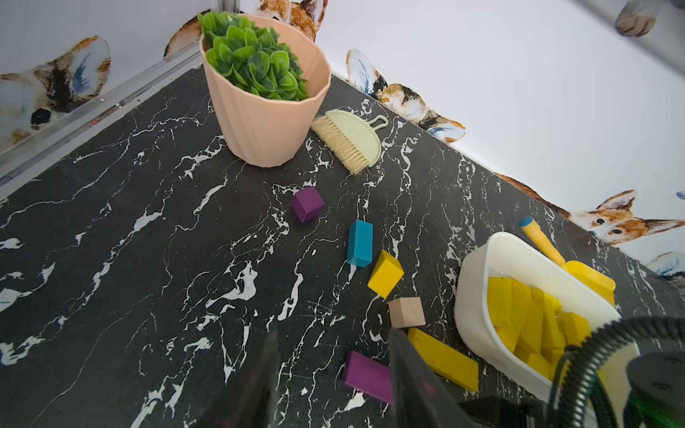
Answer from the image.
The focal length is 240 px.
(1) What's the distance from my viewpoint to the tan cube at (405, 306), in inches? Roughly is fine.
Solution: 11in
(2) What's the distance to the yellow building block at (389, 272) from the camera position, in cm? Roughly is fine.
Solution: 30cm
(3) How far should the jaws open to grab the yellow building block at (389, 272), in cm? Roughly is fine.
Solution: 5cm
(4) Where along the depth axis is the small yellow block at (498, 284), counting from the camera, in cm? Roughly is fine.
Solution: 31cm
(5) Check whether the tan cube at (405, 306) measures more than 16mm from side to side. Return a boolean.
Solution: True
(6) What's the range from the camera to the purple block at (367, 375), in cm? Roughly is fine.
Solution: 25cm
